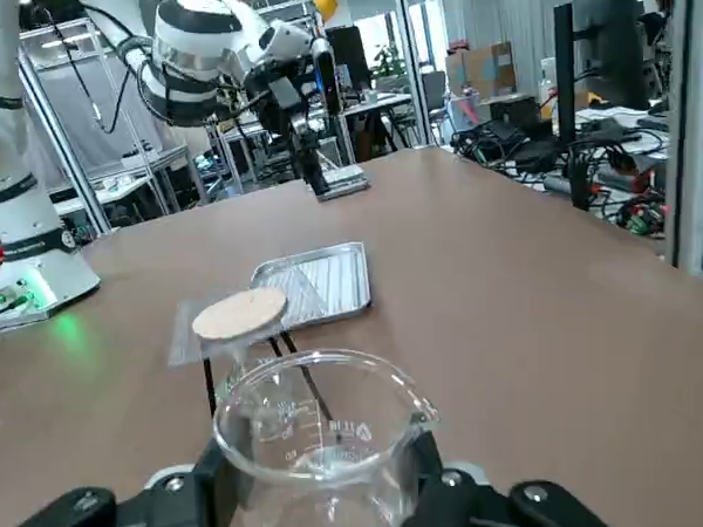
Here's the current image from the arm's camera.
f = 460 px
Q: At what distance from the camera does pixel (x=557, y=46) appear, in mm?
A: 1130 millimeters.
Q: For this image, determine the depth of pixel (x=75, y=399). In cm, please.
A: 57.3 centimeters.
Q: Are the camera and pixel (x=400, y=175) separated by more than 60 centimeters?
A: Yes.
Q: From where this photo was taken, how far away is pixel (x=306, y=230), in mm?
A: 1021 millimeters.
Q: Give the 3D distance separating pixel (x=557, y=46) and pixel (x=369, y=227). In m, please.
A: 0.700 meters.
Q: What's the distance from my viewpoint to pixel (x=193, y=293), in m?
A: 0.823 meters.
